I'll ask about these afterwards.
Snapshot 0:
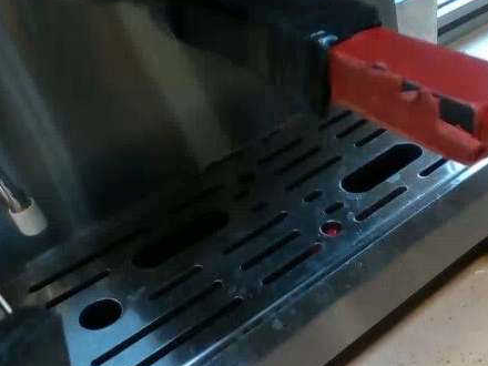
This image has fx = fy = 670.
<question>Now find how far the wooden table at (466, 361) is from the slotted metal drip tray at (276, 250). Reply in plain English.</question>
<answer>Close to 10.6 cm.</answer>
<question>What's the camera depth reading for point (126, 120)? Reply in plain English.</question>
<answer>Roughly 34.3 cm.</answer>
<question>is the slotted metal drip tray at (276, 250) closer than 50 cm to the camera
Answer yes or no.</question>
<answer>yes</answer>
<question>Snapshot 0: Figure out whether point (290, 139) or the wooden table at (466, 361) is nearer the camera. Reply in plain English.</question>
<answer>The closer one is the wooden table at (466, 361).</answer>
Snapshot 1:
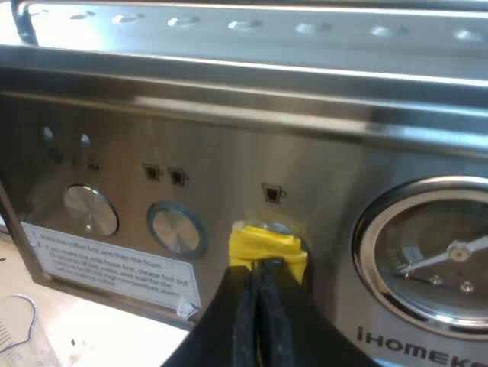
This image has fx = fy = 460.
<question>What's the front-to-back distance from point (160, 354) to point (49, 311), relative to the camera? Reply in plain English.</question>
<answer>Estimated 9.9 cm.</answer>
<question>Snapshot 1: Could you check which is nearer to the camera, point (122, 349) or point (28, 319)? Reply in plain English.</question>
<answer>Point (122, 349) is closest.</answer>
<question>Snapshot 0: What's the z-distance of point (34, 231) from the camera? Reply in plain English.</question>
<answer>It's about 32.6 cm away.</answer>
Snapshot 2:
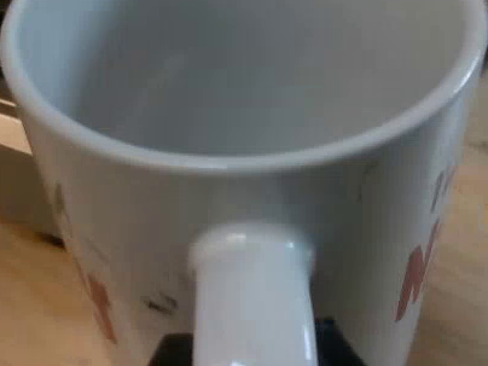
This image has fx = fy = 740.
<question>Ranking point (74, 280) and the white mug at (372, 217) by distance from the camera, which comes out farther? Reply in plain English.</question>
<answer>Point (74, 280) is the more distant one.</answer>
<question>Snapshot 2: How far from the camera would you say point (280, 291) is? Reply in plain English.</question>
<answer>10.0 cm, roughly.</answer>
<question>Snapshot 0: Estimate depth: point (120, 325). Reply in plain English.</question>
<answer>Approximately 29.6 cm.</answer>
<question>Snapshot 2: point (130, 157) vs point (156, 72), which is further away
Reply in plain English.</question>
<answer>The more distant is point (156, 72).</answer>
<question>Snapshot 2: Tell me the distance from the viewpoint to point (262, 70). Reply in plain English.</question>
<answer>17.9 cm, roughly.</answer>
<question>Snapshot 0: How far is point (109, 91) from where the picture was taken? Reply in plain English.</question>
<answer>The depth is 33.0 cm.</answer>
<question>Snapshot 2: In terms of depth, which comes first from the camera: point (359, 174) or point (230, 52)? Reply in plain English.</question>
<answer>Point (359, 174), it seems.</answer>
